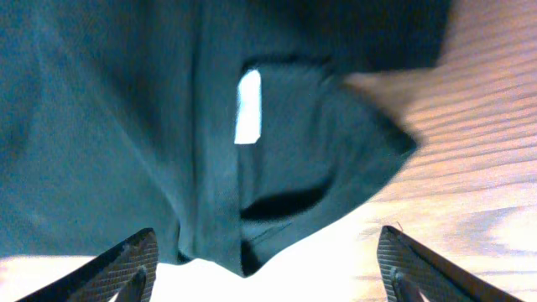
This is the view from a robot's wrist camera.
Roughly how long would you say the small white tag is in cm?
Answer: Looks like 3.8 centimeters.
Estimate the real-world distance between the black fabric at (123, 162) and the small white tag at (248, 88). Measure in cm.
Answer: Roughly 8.7 centimeters.
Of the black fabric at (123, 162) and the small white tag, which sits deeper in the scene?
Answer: The black fabric is further away.
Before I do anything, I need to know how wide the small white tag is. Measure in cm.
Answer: roughly 1.2 centimeters
